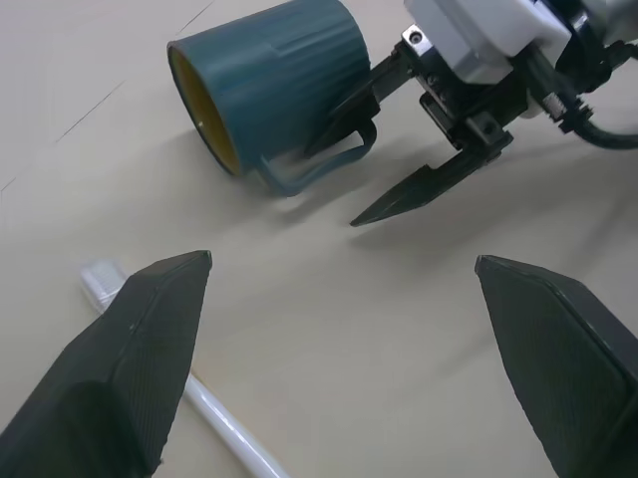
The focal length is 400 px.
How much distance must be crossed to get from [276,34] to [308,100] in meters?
0.04

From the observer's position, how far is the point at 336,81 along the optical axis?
0.22 metres

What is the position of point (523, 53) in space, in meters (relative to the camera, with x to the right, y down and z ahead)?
(0.072, -0.067, 0.138)

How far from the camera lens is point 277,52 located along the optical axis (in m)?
0.20

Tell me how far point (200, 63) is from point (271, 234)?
98 millimetres

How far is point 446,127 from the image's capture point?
7.72 inches

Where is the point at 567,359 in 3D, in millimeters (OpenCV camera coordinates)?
(43, 21, 67)

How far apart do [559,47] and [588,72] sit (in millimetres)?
40

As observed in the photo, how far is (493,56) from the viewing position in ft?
0.46

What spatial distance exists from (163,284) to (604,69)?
0.661 feet

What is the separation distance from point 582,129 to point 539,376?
0.12m

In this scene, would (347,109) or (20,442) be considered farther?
(347,109)

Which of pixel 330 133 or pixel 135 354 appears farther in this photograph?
pixel 330 133

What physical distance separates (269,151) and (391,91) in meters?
0.07

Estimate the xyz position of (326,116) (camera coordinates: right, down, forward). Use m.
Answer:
(0.004, -0.071, 0.224)

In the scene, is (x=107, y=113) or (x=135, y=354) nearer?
(x=135, y=354)

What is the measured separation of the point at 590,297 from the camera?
0.07 metres

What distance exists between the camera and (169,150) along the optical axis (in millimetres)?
257

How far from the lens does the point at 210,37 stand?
8.05 inches

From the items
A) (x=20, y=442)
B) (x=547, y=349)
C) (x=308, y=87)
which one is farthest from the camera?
(x=308, y=87)

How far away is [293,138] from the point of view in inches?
8.79

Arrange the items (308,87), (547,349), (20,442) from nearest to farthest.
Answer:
(20,442)
(547,349)
(308,87)

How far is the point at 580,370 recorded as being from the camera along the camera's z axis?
0.06m
